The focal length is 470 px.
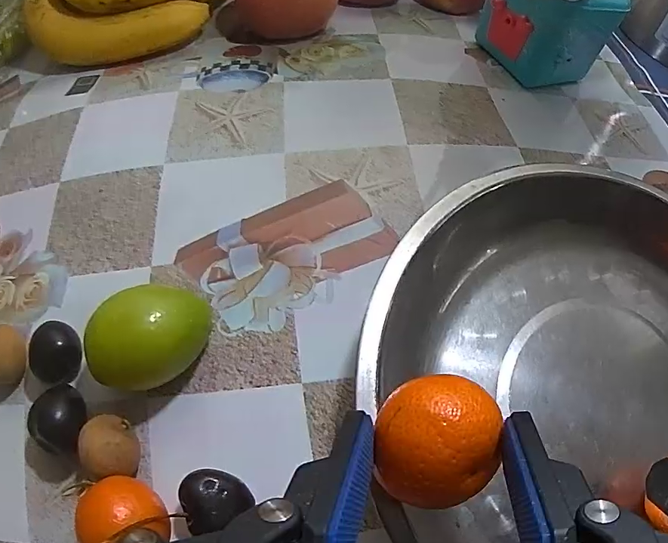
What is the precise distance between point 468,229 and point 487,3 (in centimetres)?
20.0

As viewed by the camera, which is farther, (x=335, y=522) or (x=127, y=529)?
(x=127, y=529)

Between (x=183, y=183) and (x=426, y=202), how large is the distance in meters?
0.126

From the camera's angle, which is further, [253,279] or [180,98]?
[180,98]

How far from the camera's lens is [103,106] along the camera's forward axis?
0.859 feet

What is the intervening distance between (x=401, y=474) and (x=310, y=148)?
0.597ft

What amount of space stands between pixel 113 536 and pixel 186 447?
0.053 m

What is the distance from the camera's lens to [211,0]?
30.6 centimetres

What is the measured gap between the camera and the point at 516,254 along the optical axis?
21.1 centimetres

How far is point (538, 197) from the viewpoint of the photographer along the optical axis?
20.5cm

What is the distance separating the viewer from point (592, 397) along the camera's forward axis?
0.590 ft

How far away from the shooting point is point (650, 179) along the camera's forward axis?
25.2cm

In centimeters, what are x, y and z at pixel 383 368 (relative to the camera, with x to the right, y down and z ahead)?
(1.6, 3.3, 15.6)

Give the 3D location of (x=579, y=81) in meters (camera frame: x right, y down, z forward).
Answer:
(0.182, -0.152, 0.302)

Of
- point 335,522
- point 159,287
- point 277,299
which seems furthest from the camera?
point 277,299

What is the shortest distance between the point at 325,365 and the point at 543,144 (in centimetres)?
19.0

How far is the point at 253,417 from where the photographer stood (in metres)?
0.176

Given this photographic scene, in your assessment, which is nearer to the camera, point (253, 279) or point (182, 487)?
point (182, 487)

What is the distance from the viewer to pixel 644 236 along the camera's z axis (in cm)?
21.0

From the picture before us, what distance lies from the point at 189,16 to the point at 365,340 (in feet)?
0.855

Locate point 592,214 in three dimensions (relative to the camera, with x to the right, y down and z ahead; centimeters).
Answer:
(13.2, -3.2, 21.2)

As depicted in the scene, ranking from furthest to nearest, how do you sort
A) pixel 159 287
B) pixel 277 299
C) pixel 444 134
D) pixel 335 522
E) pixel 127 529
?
pixel 444 134
pixel 277 299
pixel 159 287
pixel 127 529
pixel 335 522

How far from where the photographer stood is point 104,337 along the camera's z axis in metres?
0.156
